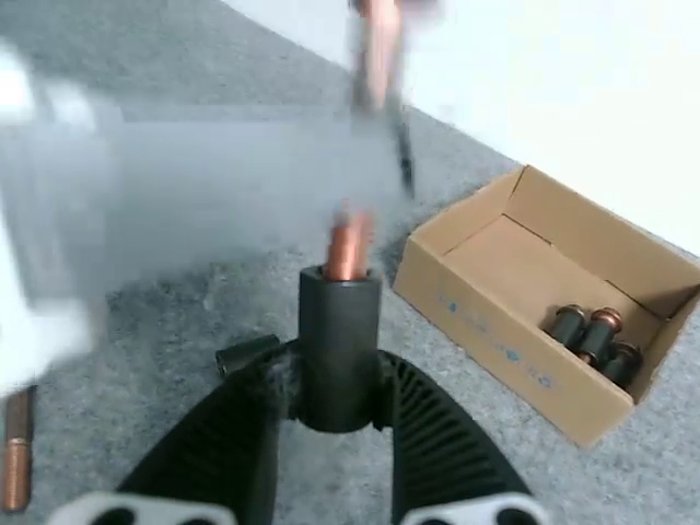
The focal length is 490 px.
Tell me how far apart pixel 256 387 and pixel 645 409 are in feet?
0.95

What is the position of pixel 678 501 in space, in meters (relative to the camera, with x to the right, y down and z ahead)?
(0.172, 0.130, 0.267)

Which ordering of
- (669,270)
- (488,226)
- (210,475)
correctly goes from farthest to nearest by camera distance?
(488,226), (669,270), (210,475)

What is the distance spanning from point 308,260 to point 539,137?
10.81 inches

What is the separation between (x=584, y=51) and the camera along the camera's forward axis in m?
0.42

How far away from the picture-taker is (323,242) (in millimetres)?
364

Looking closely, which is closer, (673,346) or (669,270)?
(673,346)

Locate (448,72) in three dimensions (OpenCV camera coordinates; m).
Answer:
(0.088, -0.194, 0.503)

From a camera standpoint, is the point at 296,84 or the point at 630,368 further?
the point at 296,84

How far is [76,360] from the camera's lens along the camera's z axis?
0.26 meters

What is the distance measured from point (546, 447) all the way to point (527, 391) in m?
0.03

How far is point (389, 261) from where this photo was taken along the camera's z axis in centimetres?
36.2

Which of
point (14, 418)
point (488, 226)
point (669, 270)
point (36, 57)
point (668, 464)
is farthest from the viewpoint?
point (36, 57)

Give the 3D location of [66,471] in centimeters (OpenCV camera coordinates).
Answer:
(-13.5, 9.5, 22.5)

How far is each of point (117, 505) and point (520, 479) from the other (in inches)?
2.48

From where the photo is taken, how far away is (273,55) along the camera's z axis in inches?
22.55

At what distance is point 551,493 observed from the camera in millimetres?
258

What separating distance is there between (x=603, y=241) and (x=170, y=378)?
0.31m

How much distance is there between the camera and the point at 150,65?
0.50m

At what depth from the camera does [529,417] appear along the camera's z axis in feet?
0.95

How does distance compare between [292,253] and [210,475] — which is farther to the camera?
[292,253]

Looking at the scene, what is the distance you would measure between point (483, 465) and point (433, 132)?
46.1 centimetres

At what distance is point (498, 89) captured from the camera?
0.48 meters
